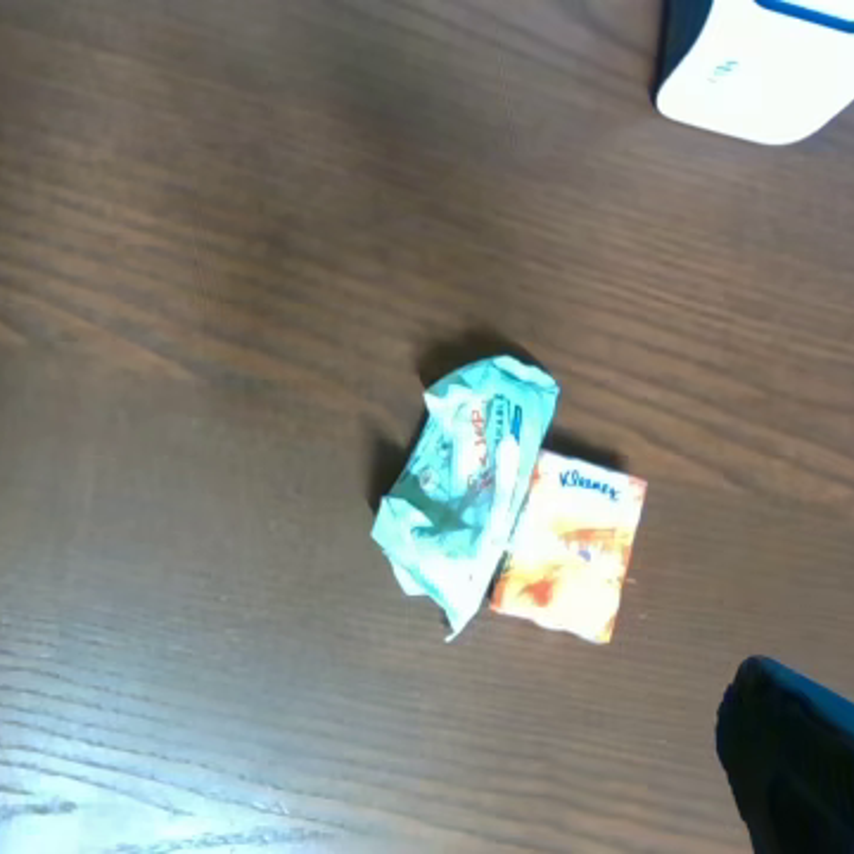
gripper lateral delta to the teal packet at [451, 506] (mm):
right 42
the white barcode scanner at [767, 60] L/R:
right
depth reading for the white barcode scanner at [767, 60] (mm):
357
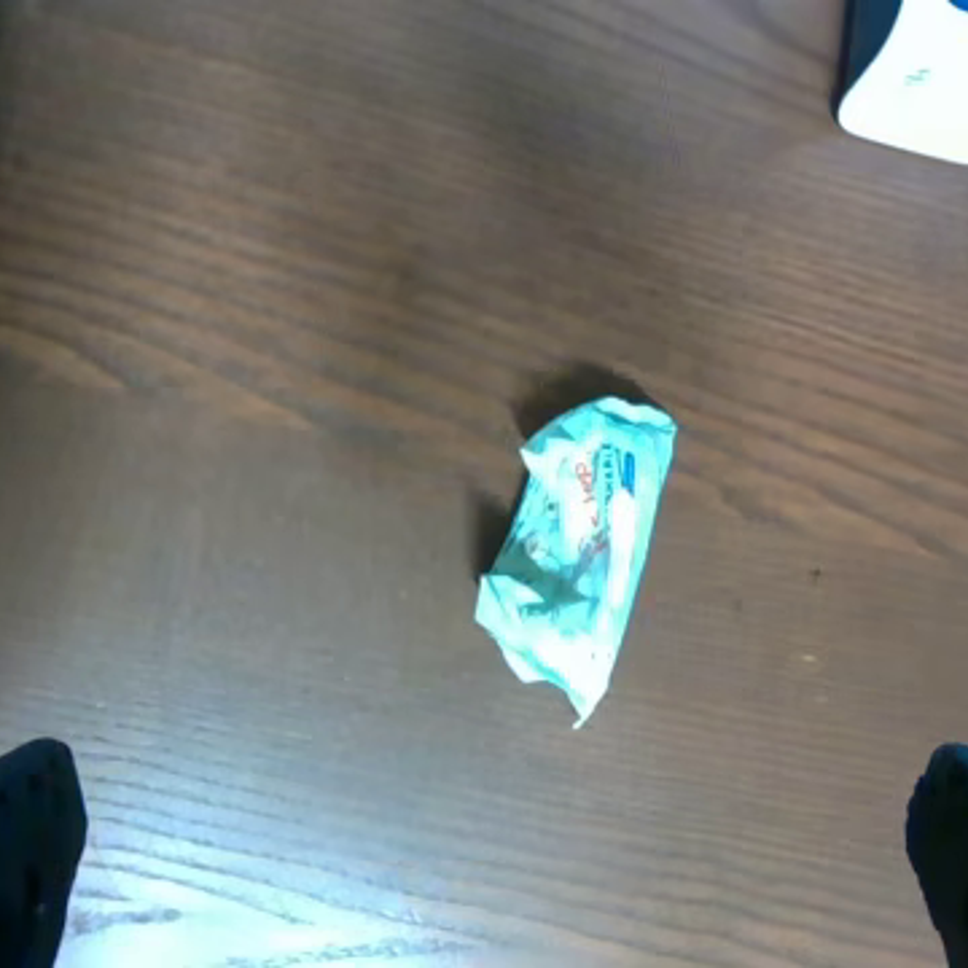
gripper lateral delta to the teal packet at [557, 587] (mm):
right 24
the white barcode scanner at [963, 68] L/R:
right
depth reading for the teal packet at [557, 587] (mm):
318
